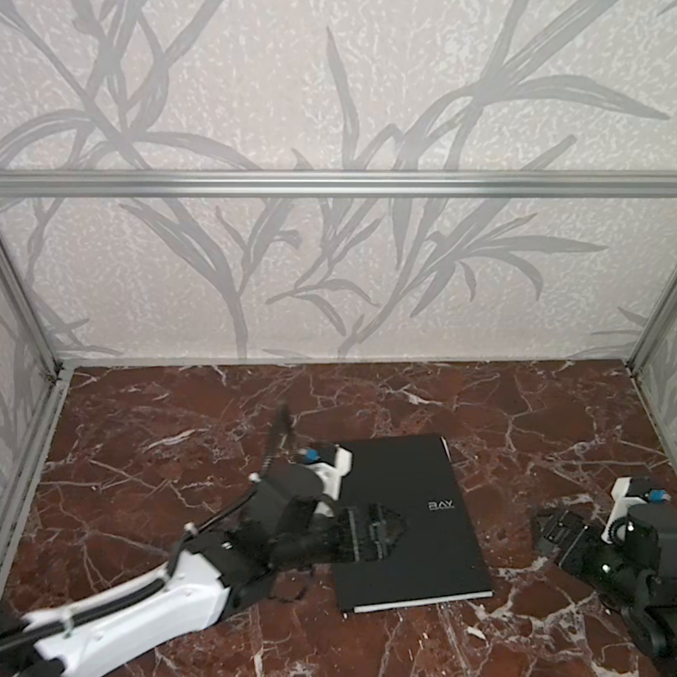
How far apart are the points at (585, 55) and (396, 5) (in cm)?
27.4
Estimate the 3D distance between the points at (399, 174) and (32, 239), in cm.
62.6
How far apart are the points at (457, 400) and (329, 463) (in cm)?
50.7
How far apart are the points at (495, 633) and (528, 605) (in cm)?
7.5
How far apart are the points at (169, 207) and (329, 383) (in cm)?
43.2
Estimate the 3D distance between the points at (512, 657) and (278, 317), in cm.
71.4
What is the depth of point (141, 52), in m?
0.84
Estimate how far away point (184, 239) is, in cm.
105.8
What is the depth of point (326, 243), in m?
1.07
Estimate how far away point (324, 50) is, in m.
0.84
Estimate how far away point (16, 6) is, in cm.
79.1
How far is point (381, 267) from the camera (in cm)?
111.9
